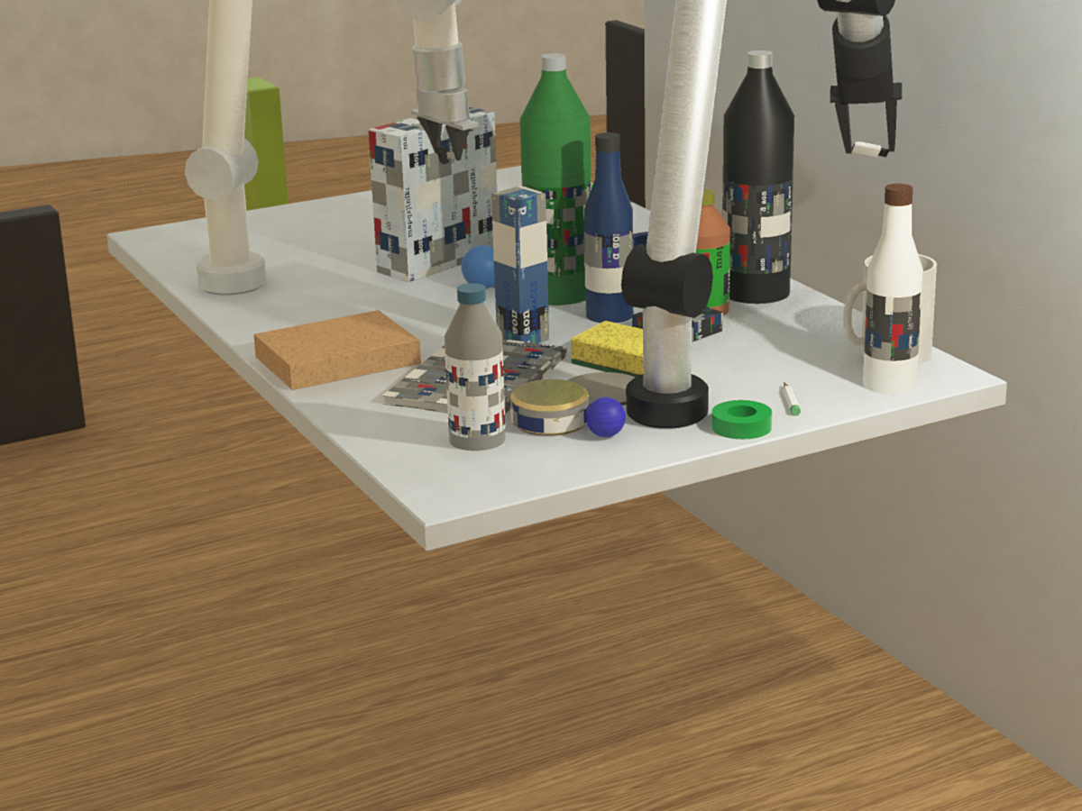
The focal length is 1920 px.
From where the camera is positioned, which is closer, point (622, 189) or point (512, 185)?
point (622, 189)

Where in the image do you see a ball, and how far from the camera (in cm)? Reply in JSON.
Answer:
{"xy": [605, 417], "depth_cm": 203.2}

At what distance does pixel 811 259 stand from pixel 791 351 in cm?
56.2

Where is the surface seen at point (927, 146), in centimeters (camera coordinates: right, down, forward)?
(50.6, -34.0, 251.8)

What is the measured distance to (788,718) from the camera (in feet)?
8.792

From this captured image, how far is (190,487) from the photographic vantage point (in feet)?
11.289

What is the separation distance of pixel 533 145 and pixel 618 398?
0.404m

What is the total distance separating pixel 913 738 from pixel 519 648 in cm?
60.5

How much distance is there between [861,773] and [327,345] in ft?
3.040

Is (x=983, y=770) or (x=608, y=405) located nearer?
(x=608, y=405)

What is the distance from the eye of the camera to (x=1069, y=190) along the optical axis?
2.294 meters

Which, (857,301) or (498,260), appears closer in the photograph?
(498,260)

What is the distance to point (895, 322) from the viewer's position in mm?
2114

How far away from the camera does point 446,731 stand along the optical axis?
267.2 centimetres

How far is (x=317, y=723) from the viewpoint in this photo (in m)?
2.700

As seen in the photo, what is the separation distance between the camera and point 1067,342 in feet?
7.717

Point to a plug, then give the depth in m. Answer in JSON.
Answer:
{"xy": [869, 150], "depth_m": 2.464}

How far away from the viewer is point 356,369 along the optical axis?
7.331 feet

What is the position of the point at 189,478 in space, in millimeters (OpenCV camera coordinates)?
(-636, 132, 3481)
